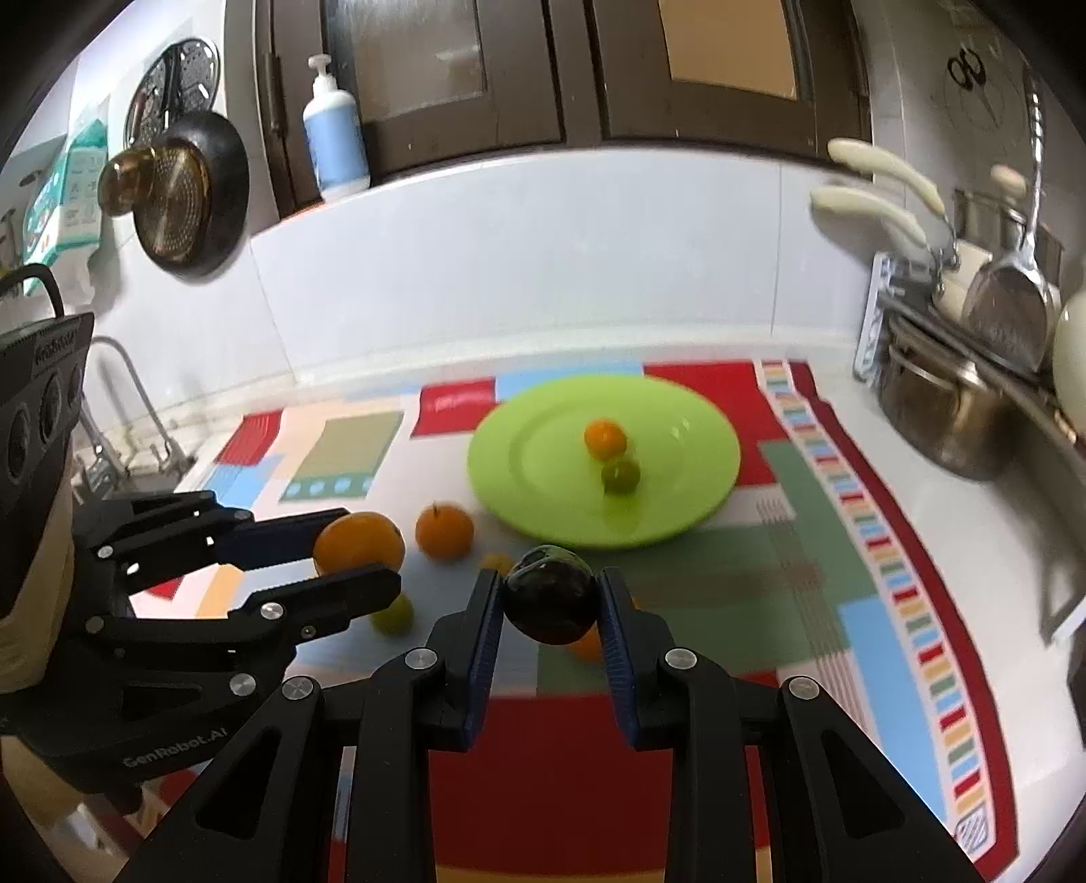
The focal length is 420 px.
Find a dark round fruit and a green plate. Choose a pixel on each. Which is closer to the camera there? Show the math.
Dark round fruit: at (548, 593), depth ≈ 10.6 cm
Green plate: at (533, 470), depth ≈ 33.4 cm
Depths: 10.6 < 33.4
Answer: dark round fruit
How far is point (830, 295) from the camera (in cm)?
37.1
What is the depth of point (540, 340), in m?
0.430
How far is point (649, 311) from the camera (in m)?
0.408
